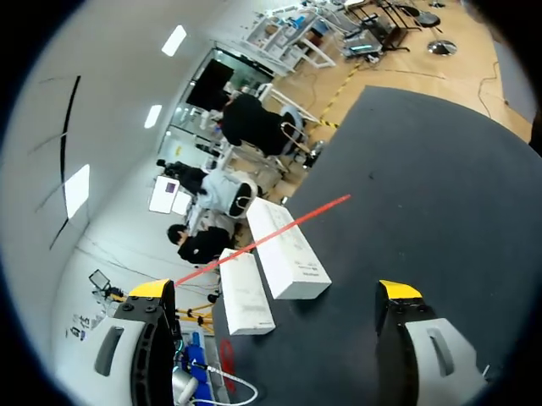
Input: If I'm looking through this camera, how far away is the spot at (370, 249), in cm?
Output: approximately 28.8 cm
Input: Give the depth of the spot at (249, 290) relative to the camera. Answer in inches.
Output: approximately 18.4 in
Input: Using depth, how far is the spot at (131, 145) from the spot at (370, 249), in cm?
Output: approximately 459.0 cm
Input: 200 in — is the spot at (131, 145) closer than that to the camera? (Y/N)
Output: Y
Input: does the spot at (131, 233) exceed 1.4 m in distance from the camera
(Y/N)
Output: Y
